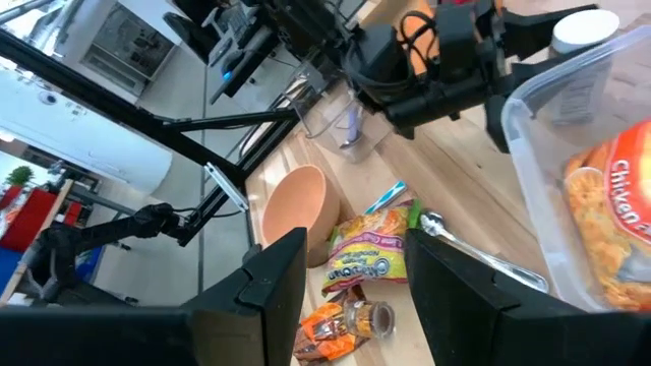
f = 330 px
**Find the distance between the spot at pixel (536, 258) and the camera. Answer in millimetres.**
Roughly 328 millimetres.

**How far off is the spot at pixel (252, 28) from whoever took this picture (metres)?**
It's roughly 1.248 metres from the lens.

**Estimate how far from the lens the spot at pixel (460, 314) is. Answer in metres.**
It's about 0.071 metres away.

